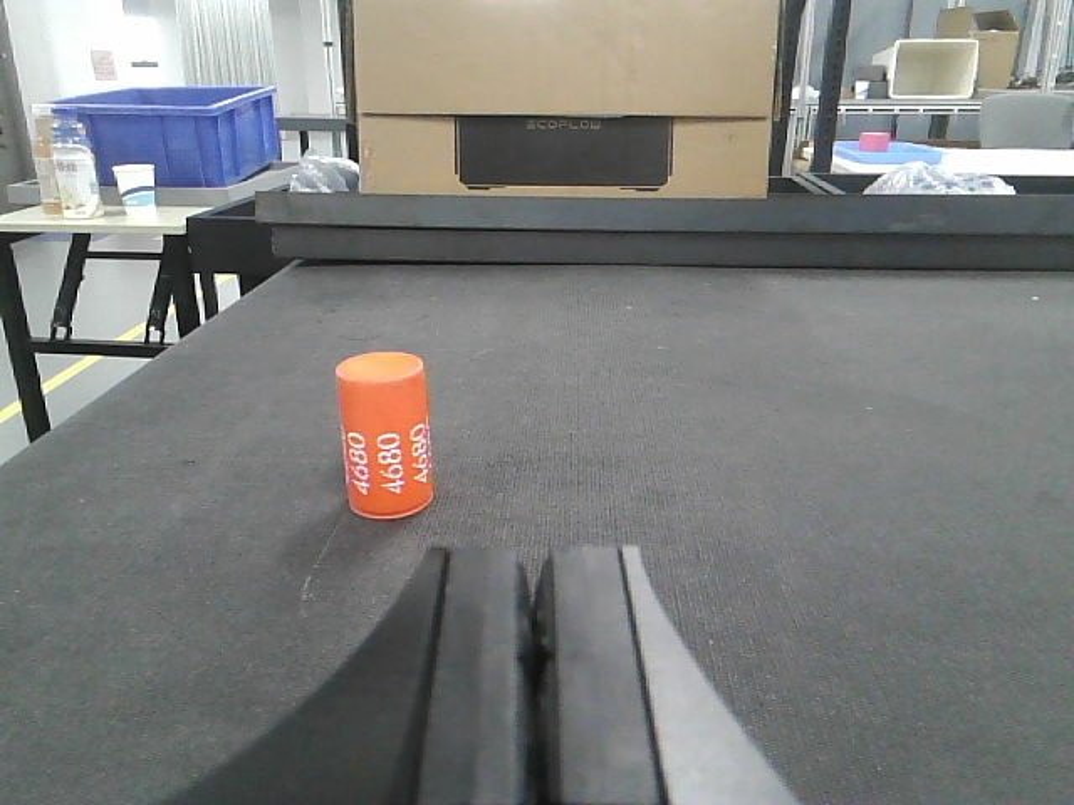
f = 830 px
Query: Width of the orange cylinder seen at (381,386) please. In inches, please. Answer in JSON.
Result: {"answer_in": 1.7}
Query: Pick the larger object: the orange cylinder seen at (381,386) or the large cardboard box seen at (442,155). Answer in JSON.
Result: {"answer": "large cardboard box"}
Query: Determine the physical width of the large cardboard box seen at (442,155). In inches, please. Answer in JSON.
Result: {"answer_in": 3.2}
Query: Depth estimate for the blue bin seen at (207,135), please. In inches, please. Answer in JSON.
Result: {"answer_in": 57.8}
Query: Measure the straight-line distance from the large cardboard box seen at (442,155) to the blue bin seen at (207,135). In inches, please. Answer in JSON.
Result: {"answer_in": 29.2}
Query: From the camera's point of view, is the large cardboard box seen at (442,155) or the orange cylinder seen at (381,386) farther away? Answer in JSON.
Result: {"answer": "large cardboard box"}
